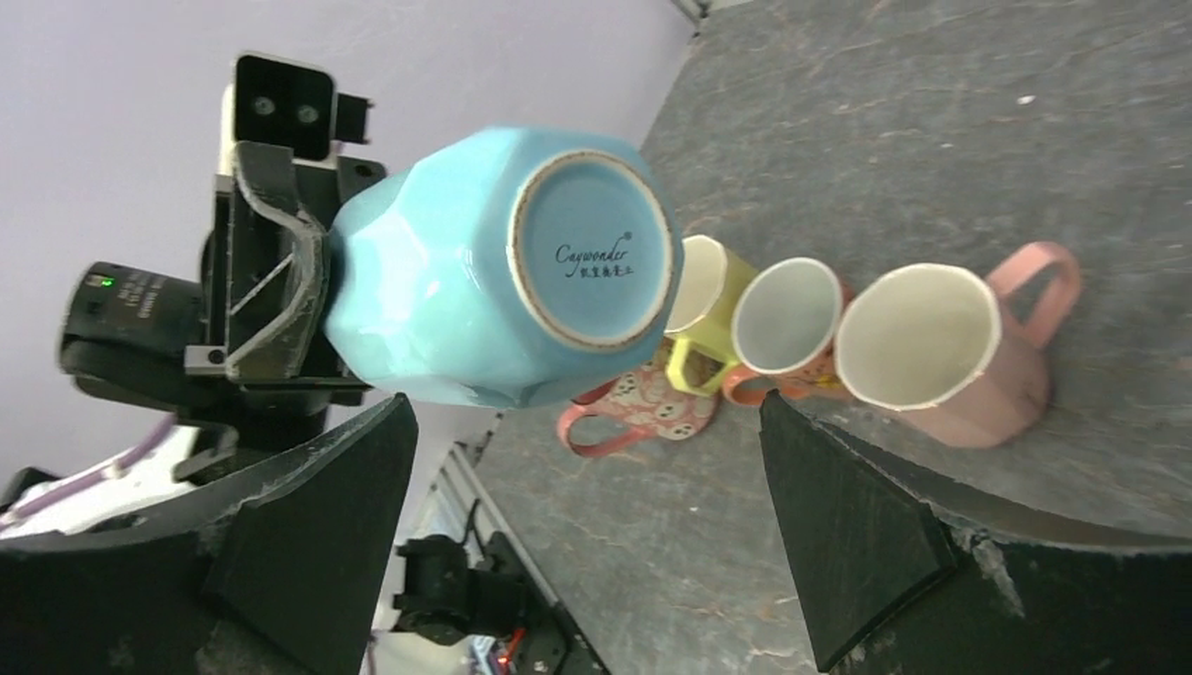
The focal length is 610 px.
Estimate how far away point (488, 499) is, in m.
0.781
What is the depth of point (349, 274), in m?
0.169
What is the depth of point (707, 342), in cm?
47.0
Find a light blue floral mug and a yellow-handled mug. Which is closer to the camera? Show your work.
Light blue floral mug: pixel (510, 245), depth ≈ 12.8 cm
Yellow-handled mug: pixel (717, 274), depth ≈ 44.8 cm
Depths: 12.8 < 44.8
Answer: light blue floral mug
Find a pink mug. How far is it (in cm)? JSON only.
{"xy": [659, 411], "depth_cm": 51.2}
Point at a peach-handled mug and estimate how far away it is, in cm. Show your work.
Position in the image: (941, 362)
Opposite edges: (840, 376), (1051, 337)
Apparent size = √((1051 - 840)² + (376 - 337)²) = 215 px
True size ≈ 11.8 cm
Depth = focal length × true size / apparent size = 610 × 11.8 / 215 = 33.5 cm
